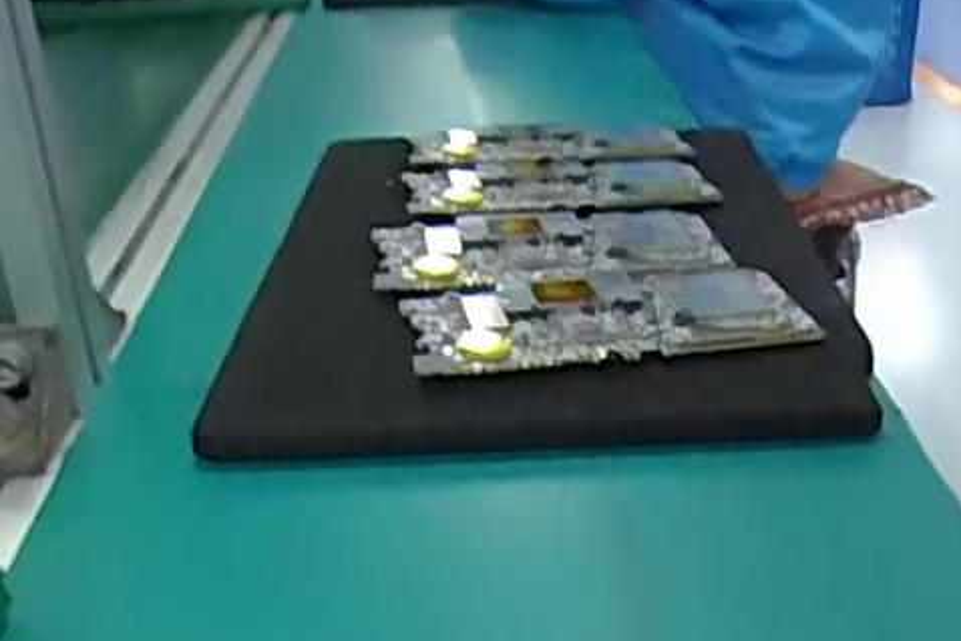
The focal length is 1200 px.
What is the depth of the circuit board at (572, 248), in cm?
54.3
